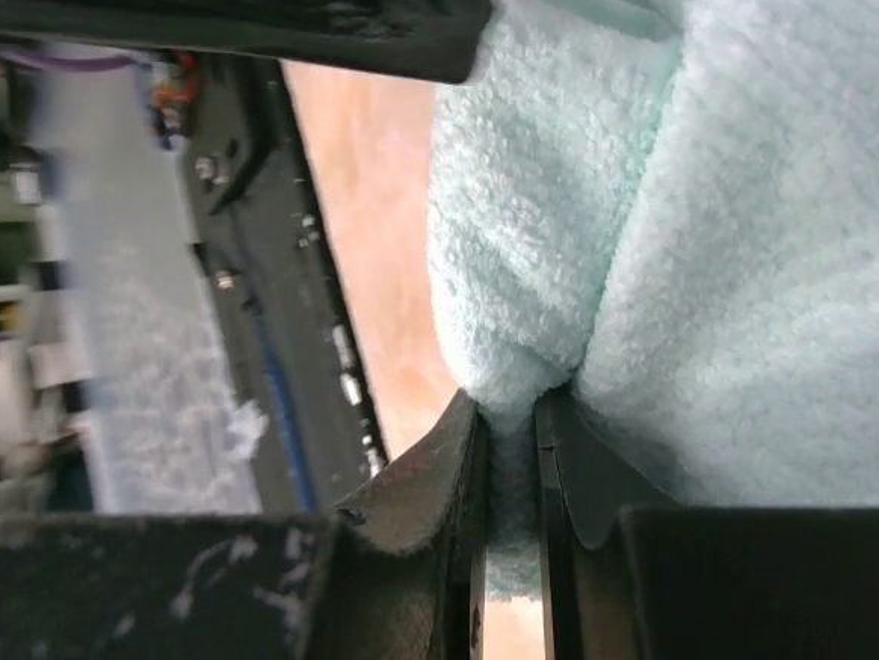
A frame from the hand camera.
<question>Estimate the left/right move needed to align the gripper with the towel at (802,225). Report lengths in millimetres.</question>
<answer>right by 44</answer>
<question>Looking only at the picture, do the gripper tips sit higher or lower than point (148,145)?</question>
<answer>lower</answer>
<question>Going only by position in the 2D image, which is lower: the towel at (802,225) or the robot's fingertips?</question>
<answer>the robot's fingertips</answer>
